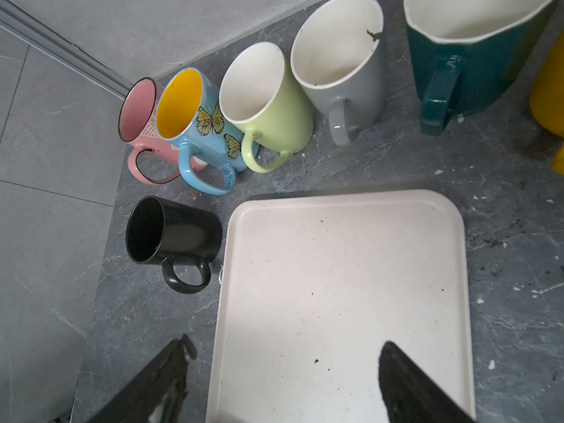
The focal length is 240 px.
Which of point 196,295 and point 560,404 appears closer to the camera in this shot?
point 560,404

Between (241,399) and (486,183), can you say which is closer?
(486,183)

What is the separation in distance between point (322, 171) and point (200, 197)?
0.213 metres

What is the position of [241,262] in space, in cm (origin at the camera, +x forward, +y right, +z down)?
(33.2, -5.7, 6.6)

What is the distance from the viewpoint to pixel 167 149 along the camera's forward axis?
34.3 centimetres

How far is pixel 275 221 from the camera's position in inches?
12.50

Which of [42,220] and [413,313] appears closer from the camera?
[413,313]

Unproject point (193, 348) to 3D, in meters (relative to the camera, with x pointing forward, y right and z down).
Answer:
(0.349, -0.128, 0.186)

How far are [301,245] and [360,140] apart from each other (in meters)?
0.137

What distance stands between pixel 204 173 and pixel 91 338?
39.5cm

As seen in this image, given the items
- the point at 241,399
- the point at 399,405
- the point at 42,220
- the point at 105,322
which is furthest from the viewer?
the point at 42,220

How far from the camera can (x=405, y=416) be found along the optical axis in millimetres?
75

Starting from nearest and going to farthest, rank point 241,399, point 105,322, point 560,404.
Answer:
1. point 560,404
2. point 241,399
3. point 105,322

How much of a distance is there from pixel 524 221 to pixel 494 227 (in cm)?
2.0

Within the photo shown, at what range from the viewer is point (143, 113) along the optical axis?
35.9 cm

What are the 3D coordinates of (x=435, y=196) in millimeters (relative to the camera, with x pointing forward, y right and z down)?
(224, 142, -13)

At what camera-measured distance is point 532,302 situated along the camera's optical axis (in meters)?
0.189

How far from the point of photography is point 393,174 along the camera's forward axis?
26.0 cm

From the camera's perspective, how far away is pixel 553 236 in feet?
0.626

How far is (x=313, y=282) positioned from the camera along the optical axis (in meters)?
0.276

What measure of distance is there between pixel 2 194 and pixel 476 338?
747 mm

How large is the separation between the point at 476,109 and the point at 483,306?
0.161 m

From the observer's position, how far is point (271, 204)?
1.053ft
